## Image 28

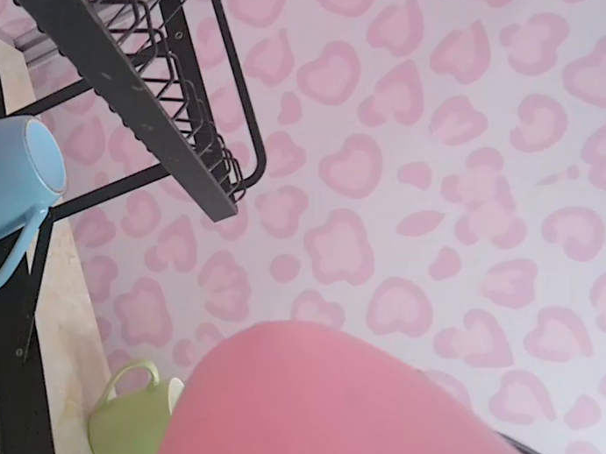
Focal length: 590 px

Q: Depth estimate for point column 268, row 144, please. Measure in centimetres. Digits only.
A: 77.1
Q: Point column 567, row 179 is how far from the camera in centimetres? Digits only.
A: 75.7
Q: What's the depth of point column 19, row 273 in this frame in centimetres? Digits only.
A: 43.6
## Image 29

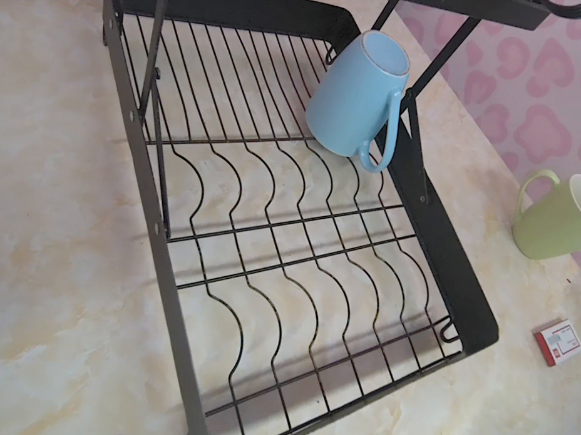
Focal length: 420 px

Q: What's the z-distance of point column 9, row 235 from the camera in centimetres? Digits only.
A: 33.1
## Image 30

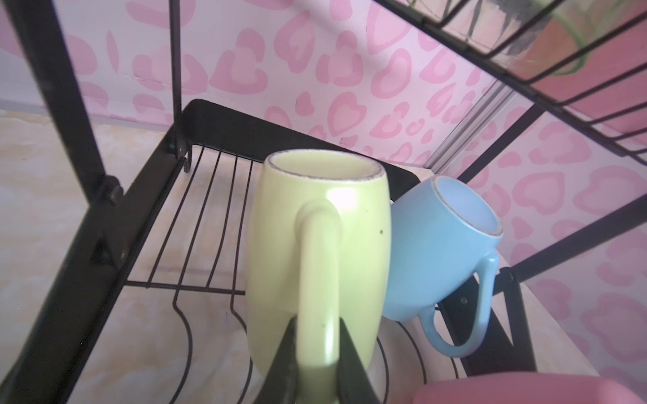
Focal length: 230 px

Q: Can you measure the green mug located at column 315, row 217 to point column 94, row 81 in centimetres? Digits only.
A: 32.4
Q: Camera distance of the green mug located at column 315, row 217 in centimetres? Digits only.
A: 8.1
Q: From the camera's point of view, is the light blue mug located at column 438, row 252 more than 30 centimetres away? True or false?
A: False.
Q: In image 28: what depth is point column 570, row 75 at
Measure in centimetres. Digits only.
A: 76.0
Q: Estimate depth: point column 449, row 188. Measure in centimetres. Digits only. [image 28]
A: 76.0
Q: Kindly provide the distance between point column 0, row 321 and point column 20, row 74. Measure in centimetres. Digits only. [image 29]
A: 20.8
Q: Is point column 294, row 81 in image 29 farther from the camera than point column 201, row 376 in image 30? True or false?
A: True.
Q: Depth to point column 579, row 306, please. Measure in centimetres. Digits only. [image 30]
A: 36.9
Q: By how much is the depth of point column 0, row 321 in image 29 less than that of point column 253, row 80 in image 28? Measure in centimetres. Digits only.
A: 47.0
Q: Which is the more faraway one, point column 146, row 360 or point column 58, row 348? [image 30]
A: point column 146, row 360
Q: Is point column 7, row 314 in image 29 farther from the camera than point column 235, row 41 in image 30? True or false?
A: True.
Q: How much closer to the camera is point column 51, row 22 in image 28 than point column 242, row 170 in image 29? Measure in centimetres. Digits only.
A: 22.7
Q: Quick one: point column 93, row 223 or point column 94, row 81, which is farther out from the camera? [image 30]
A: point column 94, row 81
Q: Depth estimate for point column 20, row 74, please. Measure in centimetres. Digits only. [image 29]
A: 39.4
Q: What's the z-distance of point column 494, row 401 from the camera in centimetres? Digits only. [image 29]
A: 42.9
